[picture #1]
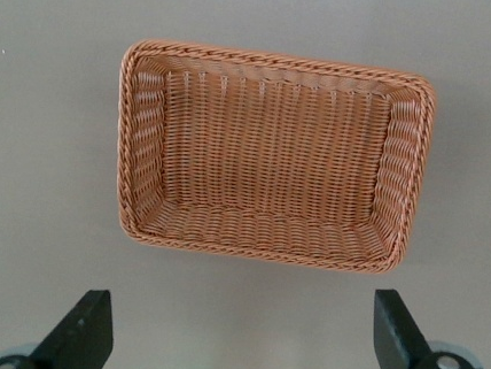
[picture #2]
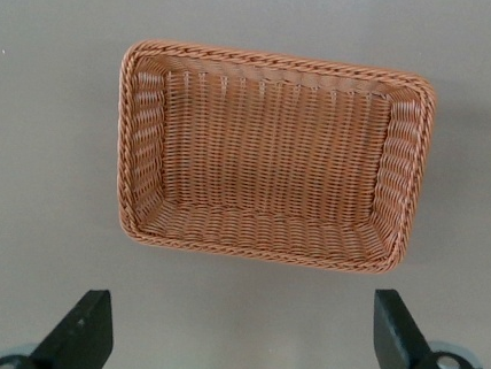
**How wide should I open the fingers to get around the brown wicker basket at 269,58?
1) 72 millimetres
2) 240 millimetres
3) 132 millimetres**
2

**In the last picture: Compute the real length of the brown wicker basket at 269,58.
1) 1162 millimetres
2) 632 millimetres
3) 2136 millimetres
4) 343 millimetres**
4

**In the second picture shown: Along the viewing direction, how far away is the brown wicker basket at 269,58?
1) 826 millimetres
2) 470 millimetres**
2

